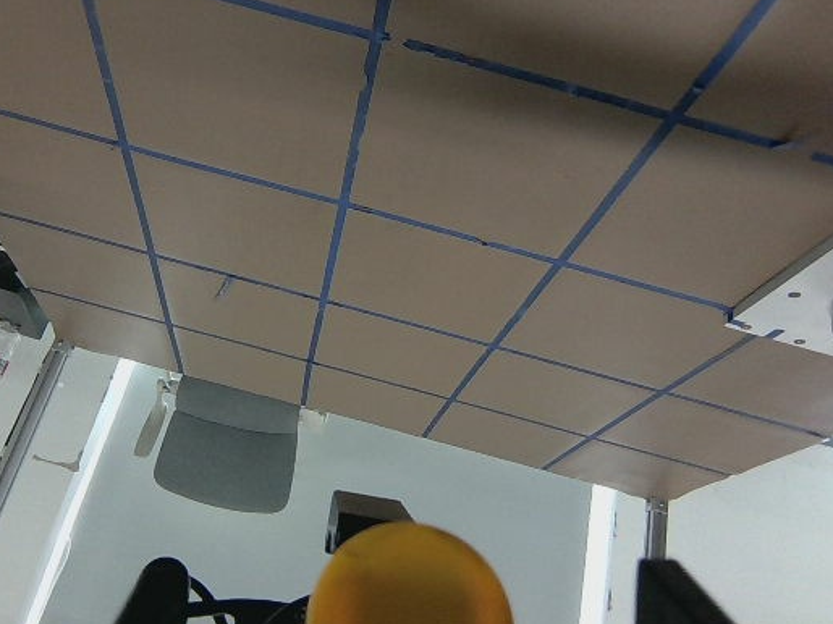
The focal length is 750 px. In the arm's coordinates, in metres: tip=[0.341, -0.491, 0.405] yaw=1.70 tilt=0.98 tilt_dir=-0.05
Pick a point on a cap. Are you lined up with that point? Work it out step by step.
Cap: at (411, 616)
Spot straight below the gripper: above the image
Error right in the image ≈ 0.003 m
Error up in the image ≈ -0.011 m
Image right, in the arm's axes = (cos(yaw), sin(yaw)) = (cos(1.70), sin(1.70)) = (-0.129, 0.992)
Image up, in the arm's axes = (-sin(yaw), cos(yaw)) = (-0.992, -0.129)
Move = error right * image right + error up * image up = 0.003 * (-0.129, 0.992) + (-0.011) * (-0.992, -0.129) = (0.011, 0.004) m
Target = tip + move = (0.341, -0.491) + (0.011, 0.004) = (0.352, -0.487) m
Distance to move = sqrt(0.011^2 + 0.004^2) = 0.012 m
Lined up (within 0.02 m)? 0.012 < 0.02, so yes
